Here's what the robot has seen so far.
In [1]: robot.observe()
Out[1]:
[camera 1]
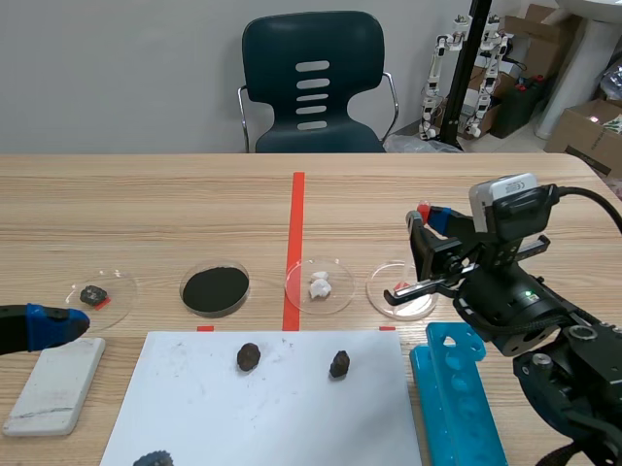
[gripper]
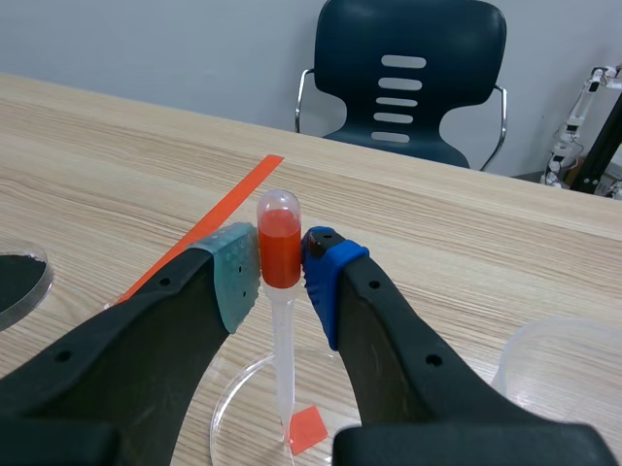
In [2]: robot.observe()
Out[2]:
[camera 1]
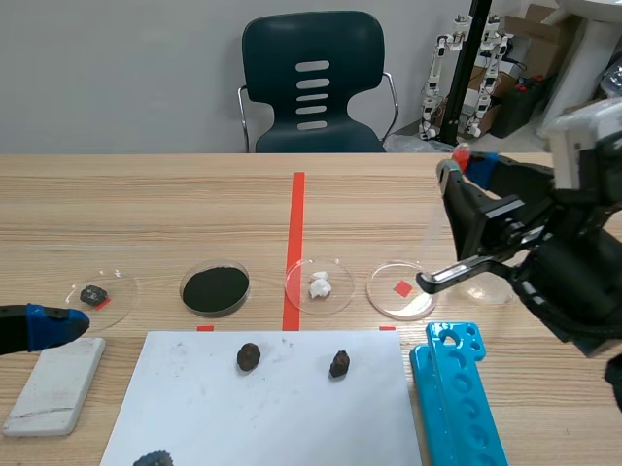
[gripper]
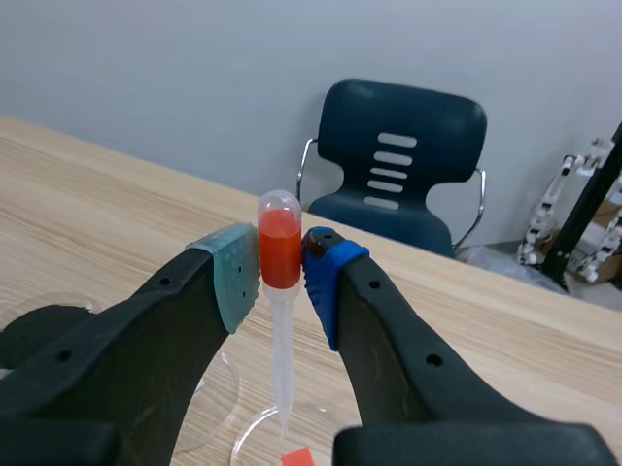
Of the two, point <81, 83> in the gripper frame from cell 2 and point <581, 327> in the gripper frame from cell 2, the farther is point <81, 83> in the gripper frame from cell 2.
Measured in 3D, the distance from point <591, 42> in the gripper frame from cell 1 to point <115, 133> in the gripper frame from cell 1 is 1507 millimetres.
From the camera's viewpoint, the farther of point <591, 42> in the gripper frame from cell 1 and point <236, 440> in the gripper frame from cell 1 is point <591, 42> in the gripper frame from cell 1.
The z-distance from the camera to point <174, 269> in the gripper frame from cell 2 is 90 millimetres.
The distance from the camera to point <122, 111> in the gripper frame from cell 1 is 503 millimetres.
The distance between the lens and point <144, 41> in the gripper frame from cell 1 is 887 millimetres.
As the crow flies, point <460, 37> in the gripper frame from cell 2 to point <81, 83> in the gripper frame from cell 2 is 1008 millimetres.
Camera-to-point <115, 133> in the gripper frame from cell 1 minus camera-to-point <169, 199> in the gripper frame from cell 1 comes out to 96 millimetres.
